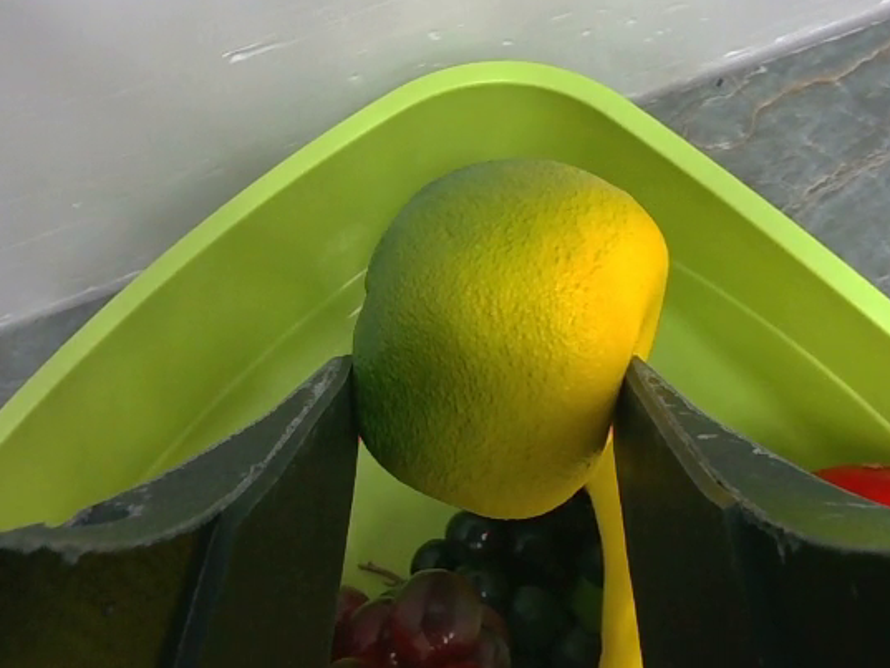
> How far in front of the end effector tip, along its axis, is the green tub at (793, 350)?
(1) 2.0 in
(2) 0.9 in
1
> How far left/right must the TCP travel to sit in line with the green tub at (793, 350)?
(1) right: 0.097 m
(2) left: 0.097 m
1
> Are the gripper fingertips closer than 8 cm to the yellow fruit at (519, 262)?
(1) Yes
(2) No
1
